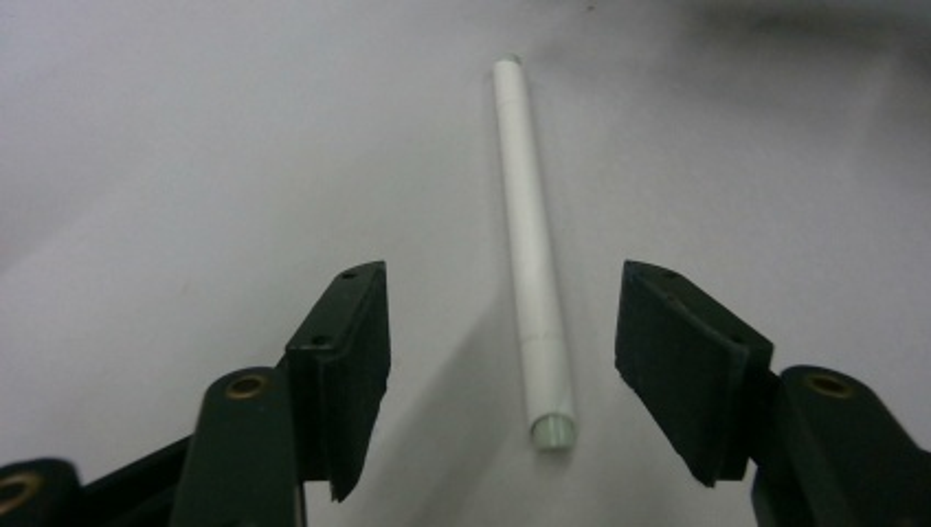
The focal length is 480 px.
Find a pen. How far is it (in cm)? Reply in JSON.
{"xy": [530, 253], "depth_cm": 15.2}
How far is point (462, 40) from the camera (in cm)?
20.9
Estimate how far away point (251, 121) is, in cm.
18.7
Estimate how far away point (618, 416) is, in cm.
13.2
